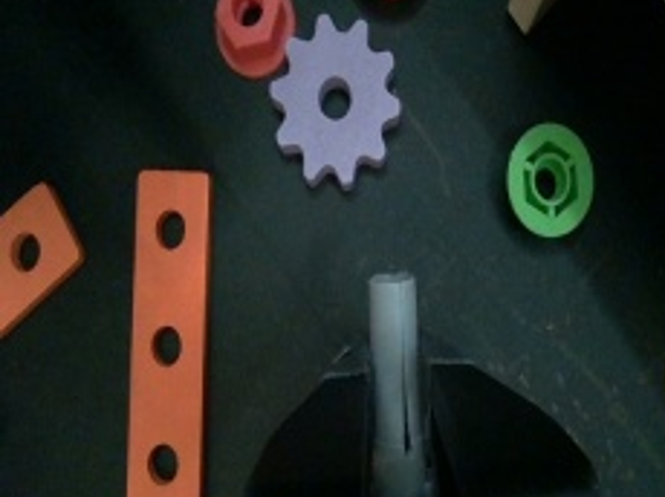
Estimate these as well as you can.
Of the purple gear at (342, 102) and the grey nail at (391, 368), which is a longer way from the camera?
The purple gear is farther.
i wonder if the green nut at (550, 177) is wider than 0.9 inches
Yes.
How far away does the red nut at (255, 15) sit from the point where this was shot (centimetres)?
Roughly 21 centimetres from the viewpoint.
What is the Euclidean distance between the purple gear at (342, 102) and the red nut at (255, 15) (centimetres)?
5 centimetres or so.
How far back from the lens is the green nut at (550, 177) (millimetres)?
Estimated at 194 millimetres.
